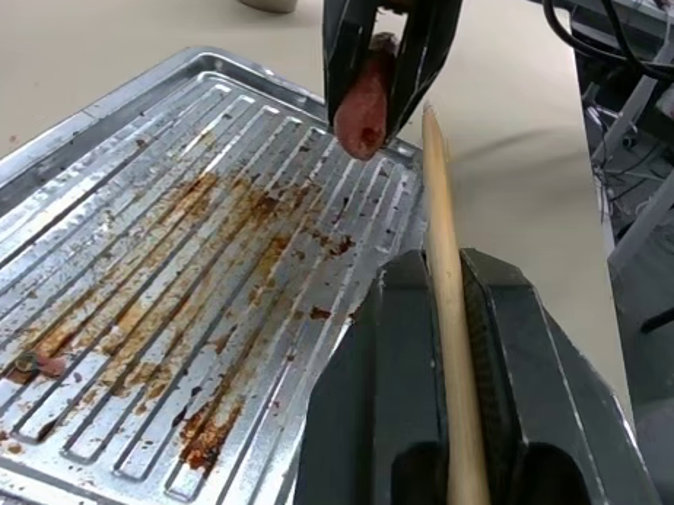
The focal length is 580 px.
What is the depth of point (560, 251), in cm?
29.0
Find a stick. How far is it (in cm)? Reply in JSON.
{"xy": [447, 318], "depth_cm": 8.2}
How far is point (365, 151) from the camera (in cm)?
19.4
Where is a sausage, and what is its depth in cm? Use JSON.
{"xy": [363, 101], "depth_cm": 18.4}
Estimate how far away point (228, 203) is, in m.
0.226
